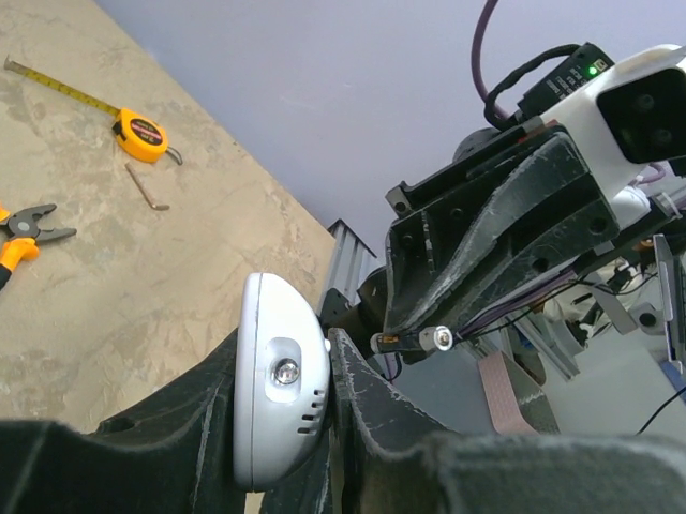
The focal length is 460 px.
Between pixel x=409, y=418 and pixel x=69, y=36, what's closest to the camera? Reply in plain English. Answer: Pixel x=409, y=418, it seems.
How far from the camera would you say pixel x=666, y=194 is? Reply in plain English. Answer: I'd estimate 710 mm.
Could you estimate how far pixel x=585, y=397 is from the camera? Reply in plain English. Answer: Roughly 2720 mm from the viewpoint.
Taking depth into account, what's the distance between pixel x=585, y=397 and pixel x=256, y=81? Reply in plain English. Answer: About 2752 mm.
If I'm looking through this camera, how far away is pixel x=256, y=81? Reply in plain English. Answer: 717 mm from the camera.
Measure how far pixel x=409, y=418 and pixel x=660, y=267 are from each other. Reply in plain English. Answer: Estimated: 702 mm.
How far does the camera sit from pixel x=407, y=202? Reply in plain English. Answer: Depth: 262 mm.
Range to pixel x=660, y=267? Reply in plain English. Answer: Around 643 mm.
